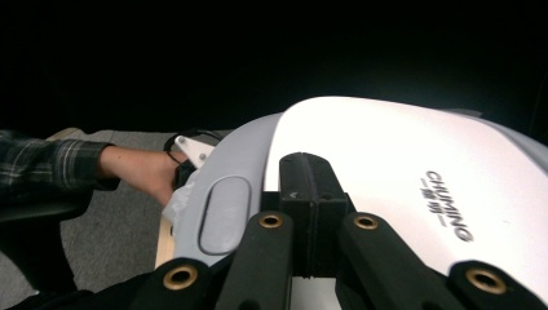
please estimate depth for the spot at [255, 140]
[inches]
That's 6.7 inches.
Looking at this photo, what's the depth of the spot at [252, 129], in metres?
0.181 metres, roughly.
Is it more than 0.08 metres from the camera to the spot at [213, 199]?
Yes
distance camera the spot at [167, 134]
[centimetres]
Approximately 134.3 centimetres.
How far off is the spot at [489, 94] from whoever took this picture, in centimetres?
Roughly 112.7 centimetres from the viewpoint.
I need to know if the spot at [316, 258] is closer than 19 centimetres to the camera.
Yes
